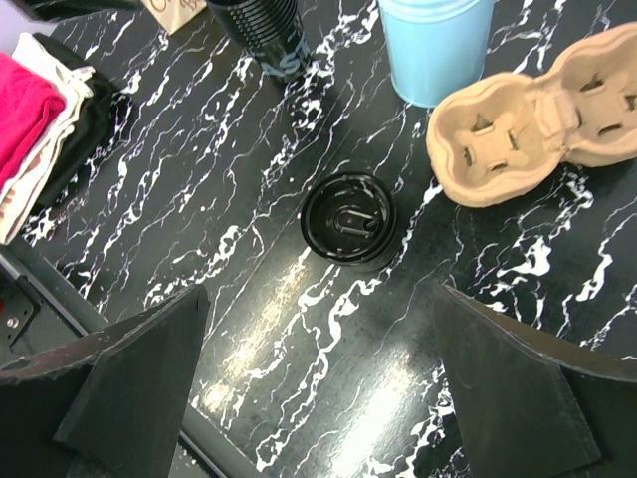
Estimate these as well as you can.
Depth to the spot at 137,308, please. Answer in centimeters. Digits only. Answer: 50.8
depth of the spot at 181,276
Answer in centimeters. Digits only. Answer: 49.9
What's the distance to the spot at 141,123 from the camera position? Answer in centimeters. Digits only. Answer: 57.5
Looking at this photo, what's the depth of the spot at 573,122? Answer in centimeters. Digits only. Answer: 32.4
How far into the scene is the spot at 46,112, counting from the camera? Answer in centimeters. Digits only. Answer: 55.8
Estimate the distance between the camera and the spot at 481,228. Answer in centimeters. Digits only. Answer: 41.0
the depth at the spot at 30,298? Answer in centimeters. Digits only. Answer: 55.5
